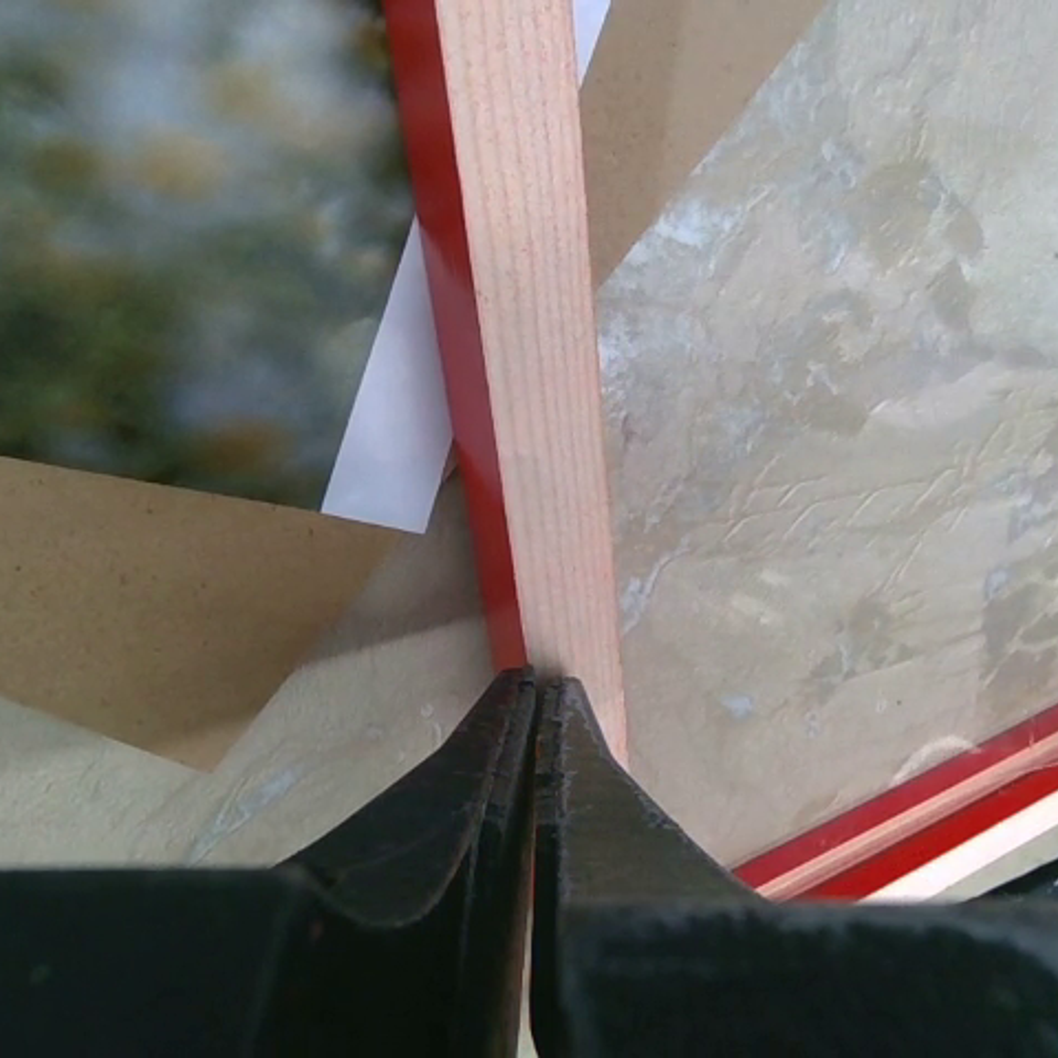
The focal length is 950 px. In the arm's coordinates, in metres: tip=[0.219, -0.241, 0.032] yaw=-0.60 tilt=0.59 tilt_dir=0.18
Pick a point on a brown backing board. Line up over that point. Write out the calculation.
Brown backing board: at (16, 574)
Spot straight below the gripper: (496, 636)
Gap right in the image ≈ -0.067 m
Gap up in the image ≈ 0.027 m
Image right, in the arm's axes = (cos(yaw), sin(yaw)) = (cos(-0.60), sin(-0.60)) = (0.825, -0.565)
Image up, in the arm's axes = (-sin(yaw), cos(yaw)) = (0.565, 0.825)
Move = gap right · image right + gap up · image up = -0.067 · (0.825, -0.565) + 0.027 · (0.565, 0.825) = (-0.040, 0.060) m
Target = tip + move = (0.219, -0.241) + (-0.040, 0.060) = (0.179, -0.181) m
Distance to move = √((-0.040)² + 0.060²) = 0.072 m
Lined up to begin with (within 0.02 m)? 0.072 ≥ 0.02, so no
